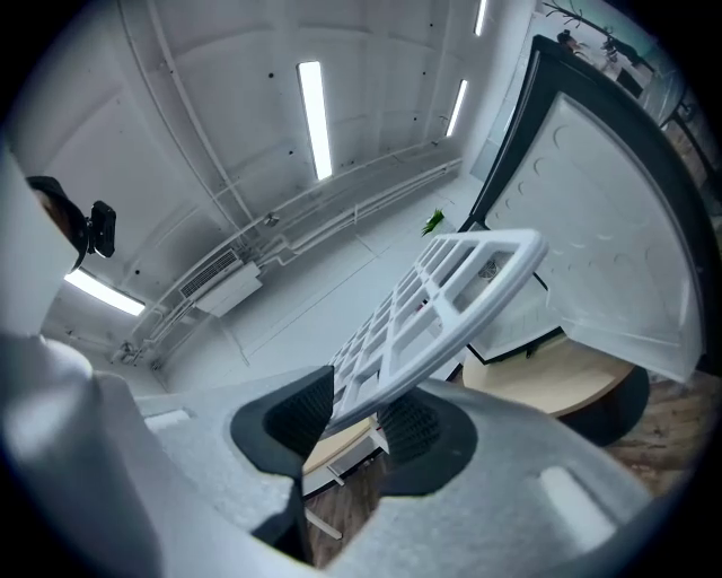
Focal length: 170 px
Prompt: Estimate the distance between the camera and pixel 405,234.
Response: Estimated at 2.99 metres.

Prompt: Is the distance from the camera to pixel 254,273 smaller than the distance from the camera to pixel 483,358? Yes or no?
Response: No

Prompt: From the camera's point of view, is pixel 494,353 or pixel 419,342 farther away?
Response: Looks like pixel 419,342.

Prompt: Taking 5 metres as the threshold, is pixel 223,335 beyond it from the camera? Yes or no?
Response: No

Prompt: What's the 3D distance pixel 494,353 to pixel 342,149?
Response: My estimate is 3.38 metres.

Prompt: How far does pixel 342,149 lie from the point of view of this shot?
Response: 2.51 metres from the camera.

